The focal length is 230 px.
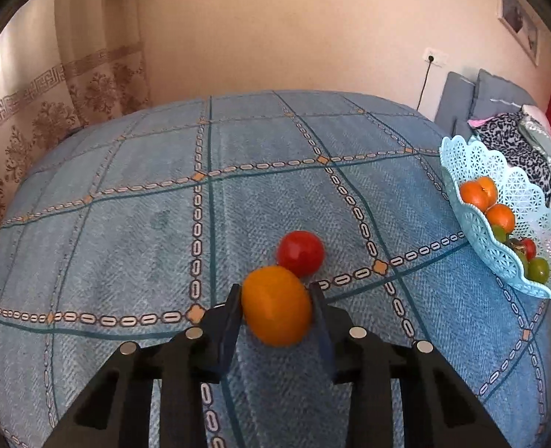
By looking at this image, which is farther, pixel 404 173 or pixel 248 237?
pixel 404 173

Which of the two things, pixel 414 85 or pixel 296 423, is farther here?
pixel 414 85

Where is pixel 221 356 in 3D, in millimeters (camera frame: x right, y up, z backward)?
(-19, -46, -68)

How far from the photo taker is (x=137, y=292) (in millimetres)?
125

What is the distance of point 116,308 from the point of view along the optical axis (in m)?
0.114

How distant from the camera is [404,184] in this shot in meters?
0.204

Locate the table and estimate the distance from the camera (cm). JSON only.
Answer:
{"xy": [130, 228], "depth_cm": 15.7}

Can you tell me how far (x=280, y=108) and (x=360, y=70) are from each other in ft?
3.073

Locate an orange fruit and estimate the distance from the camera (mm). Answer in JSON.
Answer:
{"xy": [276, 311], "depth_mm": 98}

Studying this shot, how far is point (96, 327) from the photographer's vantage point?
0.100 meters

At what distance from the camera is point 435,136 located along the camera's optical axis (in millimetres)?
292

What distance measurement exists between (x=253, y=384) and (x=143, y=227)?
0.139 metres

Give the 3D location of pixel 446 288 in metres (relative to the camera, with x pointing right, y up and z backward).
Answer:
(0.130, -0.048, -0.131)

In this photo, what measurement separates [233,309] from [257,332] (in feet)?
0.061

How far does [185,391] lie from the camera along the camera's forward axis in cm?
4.7

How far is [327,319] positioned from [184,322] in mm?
83

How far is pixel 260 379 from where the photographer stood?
9.8cm

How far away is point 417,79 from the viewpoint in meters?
0.935

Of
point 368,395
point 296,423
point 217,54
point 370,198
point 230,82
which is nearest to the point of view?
point 368,395
